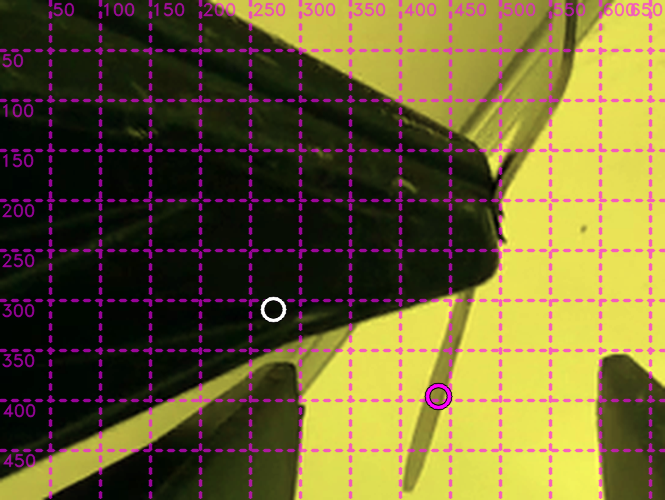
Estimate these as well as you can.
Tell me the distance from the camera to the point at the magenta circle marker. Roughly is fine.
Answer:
21 in.
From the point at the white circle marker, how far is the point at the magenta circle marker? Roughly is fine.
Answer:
17 in.
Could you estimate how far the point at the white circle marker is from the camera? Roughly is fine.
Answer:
5 in.
